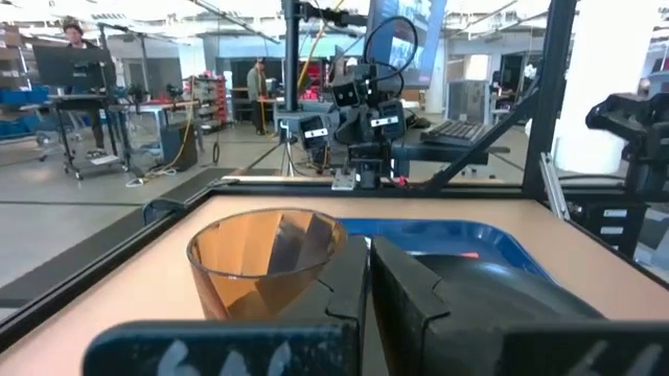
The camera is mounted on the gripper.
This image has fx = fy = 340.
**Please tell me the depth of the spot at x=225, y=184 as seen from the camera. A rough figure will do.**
About 811 mm.

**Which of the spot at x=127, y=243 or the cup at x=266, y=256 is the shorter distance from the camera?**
The cup at x=266, y=256.

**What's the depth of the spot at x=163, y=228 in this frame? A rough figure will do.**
About 579 mm.

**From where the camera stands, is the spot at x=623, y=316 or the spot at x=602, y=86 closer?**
The spot at x=623, y=316.

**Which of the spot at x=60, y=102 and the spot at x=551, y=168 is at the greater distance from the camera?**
The spot at x=60, y=102.

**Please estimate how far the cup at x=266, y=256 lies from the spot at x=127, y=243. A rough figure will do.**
About 403 mm.

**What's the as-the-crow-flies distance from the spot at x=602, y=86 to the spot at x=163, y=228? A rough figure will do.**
About 3876 mm.

